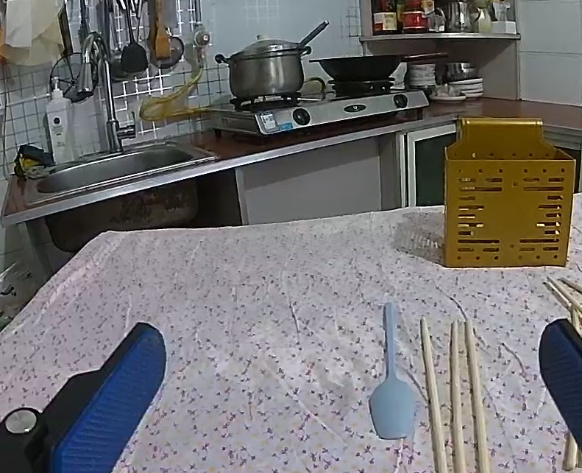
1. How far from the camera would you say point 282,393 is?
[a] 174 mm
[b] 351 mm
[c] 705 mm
b
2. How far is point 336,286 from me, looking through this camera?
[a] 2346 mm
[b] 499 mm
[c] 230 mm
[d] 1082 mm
b
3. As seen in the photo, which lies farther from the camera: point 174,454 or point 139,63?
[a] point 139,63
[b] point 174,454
a
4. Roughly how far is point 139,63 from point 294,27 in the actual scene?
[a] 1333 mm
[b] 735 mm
b
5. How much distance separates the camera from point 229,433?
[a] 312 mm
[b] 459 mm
a
